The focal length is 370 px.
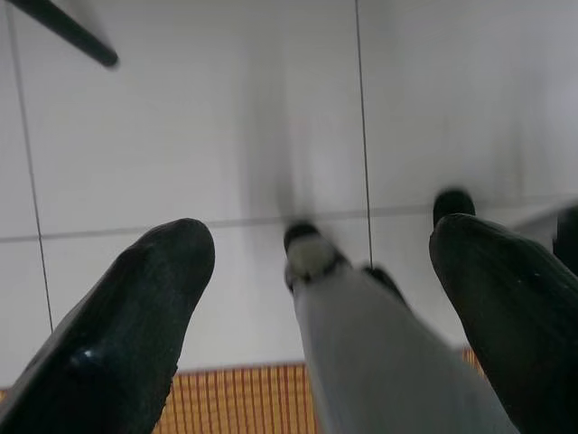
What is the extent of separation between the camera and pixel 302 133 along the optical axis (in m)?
0.625

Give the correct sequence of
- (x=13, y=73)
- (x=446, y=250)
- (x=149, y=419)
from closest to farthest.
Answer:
(x=149, y=419) < (x=446, y=250) < (x=13, y=73)

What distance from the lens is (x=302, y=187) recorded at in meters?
0.634

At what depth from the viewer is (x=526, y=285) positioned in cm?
6.8

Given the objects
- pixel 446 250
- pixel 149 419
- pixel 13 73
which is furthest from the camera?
pixel 13 73

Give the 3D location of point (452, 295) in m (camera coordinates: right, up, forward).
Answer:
(0.040, -0.019, 0.092)

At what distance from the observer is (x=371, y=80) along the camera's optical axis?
0.619m

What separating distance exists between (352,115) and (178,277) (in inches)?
23.17

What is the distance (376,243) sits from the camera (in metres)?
0.645

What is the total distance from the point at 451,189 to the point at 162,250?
0.638 metres

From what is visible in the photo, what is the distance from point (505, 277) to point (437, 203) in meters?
0.607

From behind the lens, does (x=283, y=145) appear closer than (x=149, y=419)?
No

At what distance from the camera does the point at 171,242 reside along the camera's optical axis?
0.082 metres

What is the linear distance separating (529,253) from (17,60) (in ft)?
2.567

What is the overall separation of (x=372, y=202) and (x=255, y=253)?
0.222 metres

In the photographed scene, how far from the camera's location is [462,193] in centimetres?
63.3

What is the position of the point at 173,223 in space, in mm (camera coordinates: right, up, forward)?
(-31, -2, 94)

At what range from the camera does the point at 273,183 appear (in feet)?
2.074

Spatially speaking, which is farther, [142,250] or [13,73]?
[13,73]

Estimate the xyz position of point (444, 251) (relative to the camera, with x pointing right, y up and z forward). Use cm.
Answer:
(3.9, -0.9, 9.5)

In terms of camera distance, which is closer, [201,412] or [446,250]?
[446,250]

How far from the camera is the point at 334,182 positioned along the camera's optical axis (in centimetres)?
63.4

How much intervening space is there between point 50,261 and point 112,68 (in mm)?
350
